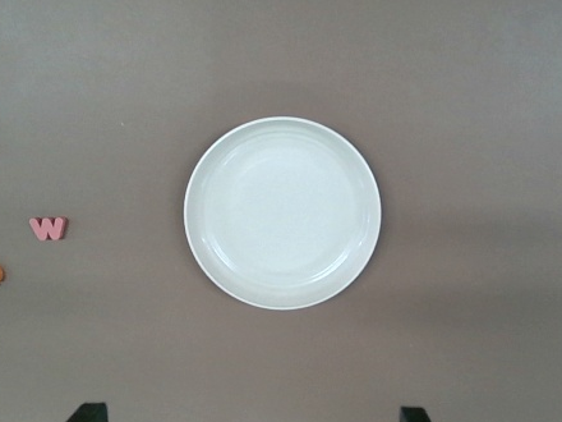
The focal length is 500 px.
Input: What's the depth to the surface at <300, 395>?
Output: 56.5 centimetres.
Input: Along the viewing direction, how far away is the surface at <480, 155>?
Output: 50.8 centimetres.
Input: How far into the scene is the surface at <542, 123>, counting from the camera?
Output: 50.0 centimetres.
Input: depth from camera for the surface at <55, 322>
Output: 55.5 centimetres.
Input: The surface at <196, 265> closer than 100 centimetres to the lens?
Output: Yes.
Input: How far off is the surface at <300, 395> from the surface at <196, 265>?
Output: 19.6 centimetres.
